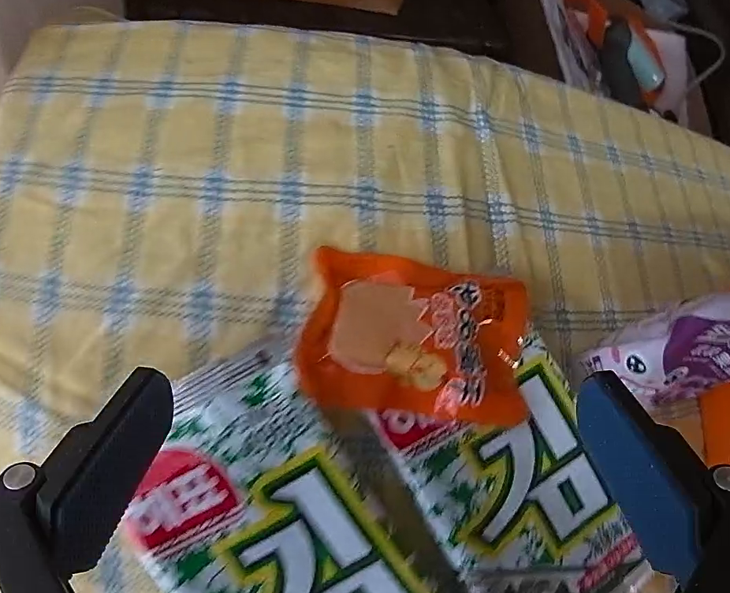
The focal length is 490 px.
Query: So which is further, point (562, 1) or point (109, 297)? Reply in plain English.
Result: In this photo, of point (562, 1) and point (109, 297), the more distant one is point (562, 1).
Query: What's the difference between how far point (491, 281) is and how far point (407, 453) is from the camera (mm)? Reply in plain English.
Result: The range offset of point (491, 281) beyond point (407, 453) is 29 mm.
Query: What's the range from the camera to point (141, 400) (mm)? Reply in plain English.
Result: The image puts point (141, 400) at a depth of 93 mm.
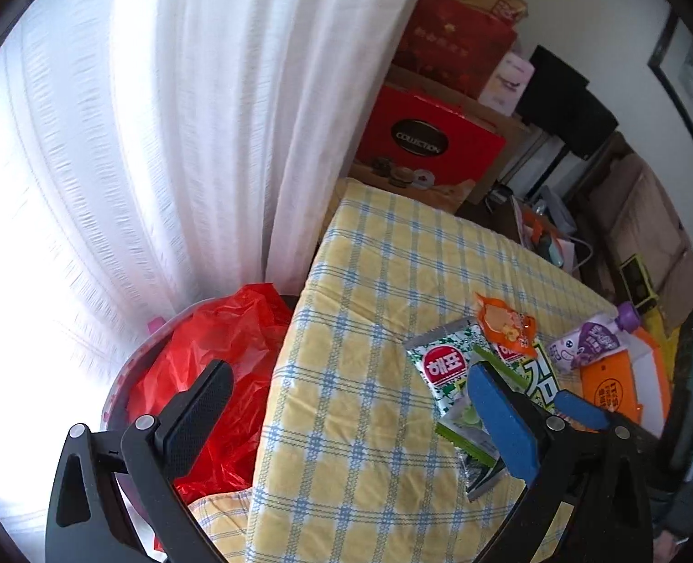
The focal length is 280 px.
Query: So which is further, point (238, 280) or point (289, 49)? Reply in plain English.
Result: In this photo, of point (238, 280) and point (289, 49), the more distant one is point (238, 280).
Query: What's the difference between how far point (221, 476) is and how far point (364, 82) is from the camera (mm)? Reply in plain English.
Result: The range offset of point (221, 476) beyond point (364, 82) is 34 mm.
Query: What's the range from the camera to point (241, 72) (mm)? Reply in plain English.
Result: The image puts point (241, 72) at a depth of 135 mm.
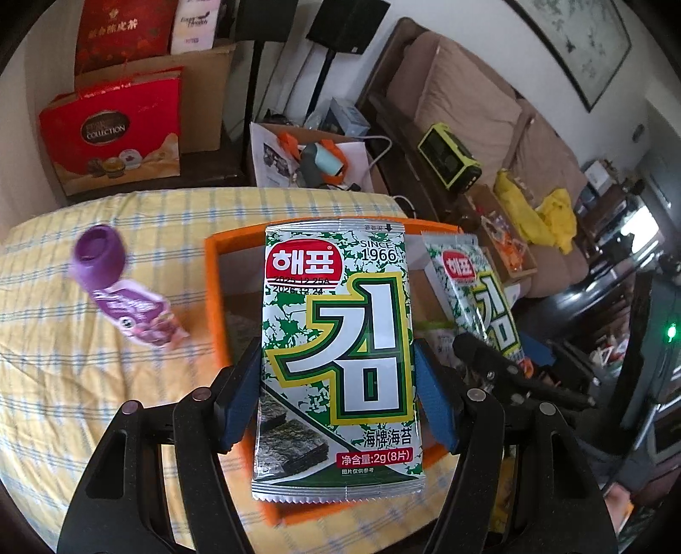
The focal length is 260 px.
Query: So which is further, point (289, 360) or point (121, 196)? Reply in plain English.
Result: In this photo, of point (289, 360) and point (121, 196), the more distant one is point (121, 196).
Query: What's the range from the camera to point (301, 347) (mm)? Reply in plain English.
Result: The image puts point (301, 347) at a depth of 108 mm.
